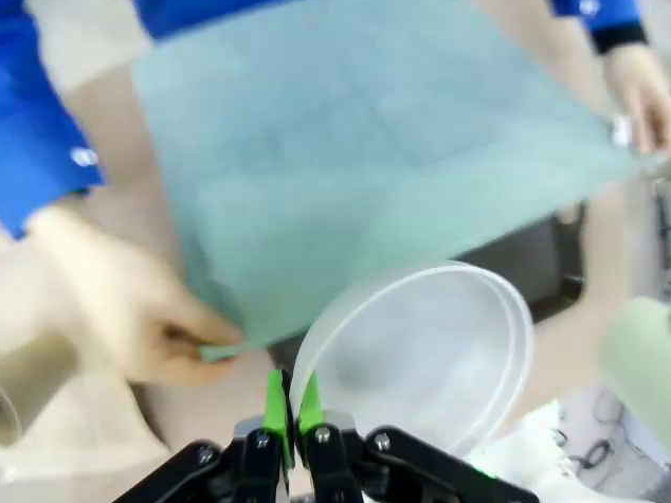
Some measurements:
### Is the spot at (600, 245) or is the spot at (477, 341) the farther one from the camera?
The spot at (600, 245).

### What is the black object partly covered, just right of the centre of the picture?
It looks like a black tray or shallow container.

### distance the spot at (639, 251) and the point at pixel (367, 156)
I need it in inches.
71.0 in.

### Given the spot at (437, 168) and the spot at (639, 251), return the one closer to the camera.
The spot at (437, 168).

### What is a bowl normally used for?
Holding food or other items

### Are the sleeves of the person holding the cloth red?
No, the sleeves are blue.

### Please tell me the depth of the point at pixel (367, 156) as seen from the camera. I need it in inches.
14.9 in.

